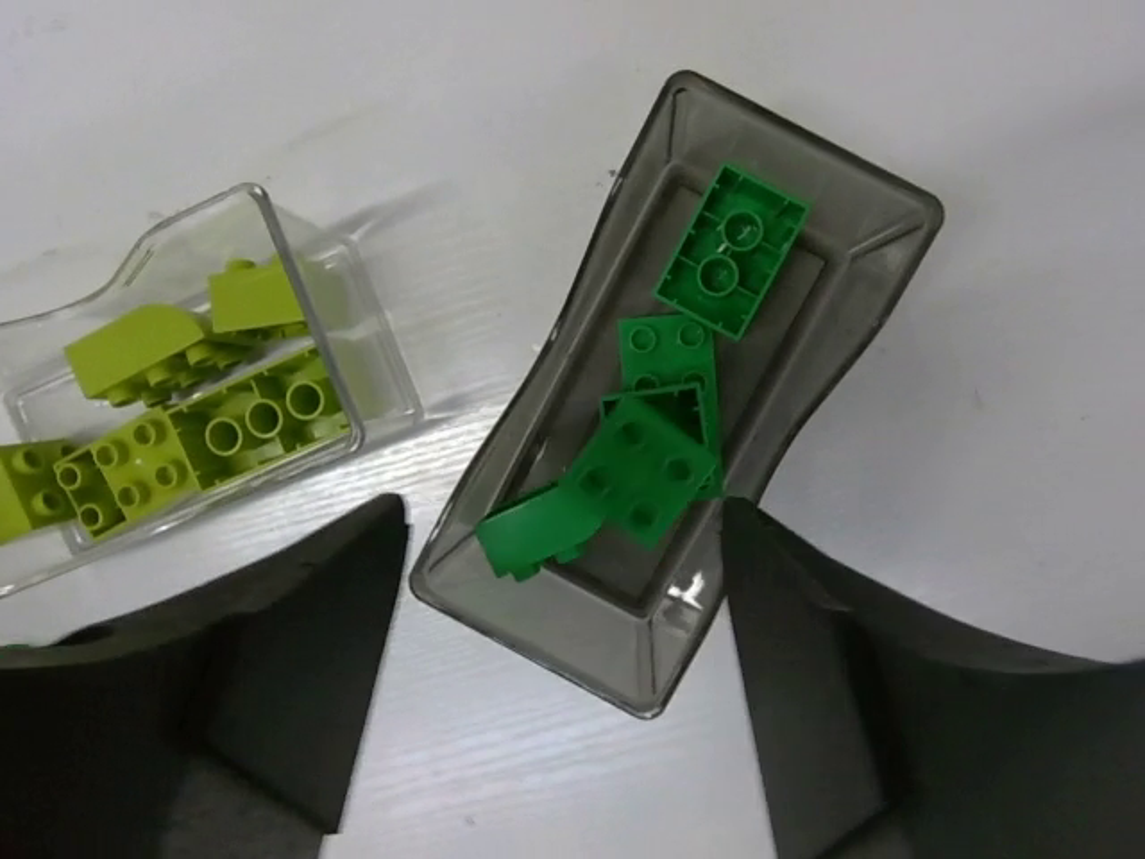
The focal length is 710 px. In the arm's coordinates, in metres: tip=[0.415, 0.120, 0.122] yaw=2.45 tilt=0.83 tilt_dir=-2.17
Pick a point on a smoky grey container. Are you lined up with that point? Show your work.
Smoky grey container: at (537, 609)
Going straight down, the gripper lands at: (591, 480)
Offset right in the image ≈ -0.019 m
Offset up in the image ≈ -0.043 m
Image right, in the arm's axes = (cos(yaw), sin(yaw)) = (cos(2.45), sin(2.45)) = (-0.770, 0.638)
Image up, in the arm's axes = (-sin(yaw), cos(yaw)) = (-0.638, -0.770)
Move = offset right · image right + offset up · image up = -0.019 · (-0.770, 0.638) + (-0.043) · (-0.638, -0.770) = (0.042, 0.021) m
Goal = tip + move = (0.415, 0.120) + (0.042, 0.021) = (0.457, 0.141) m
Distance to move = √(0.042² + 0.021²) = 0.047 m
Lined up (within 0.02 m)? 0.047 ≥ 0.02, so no
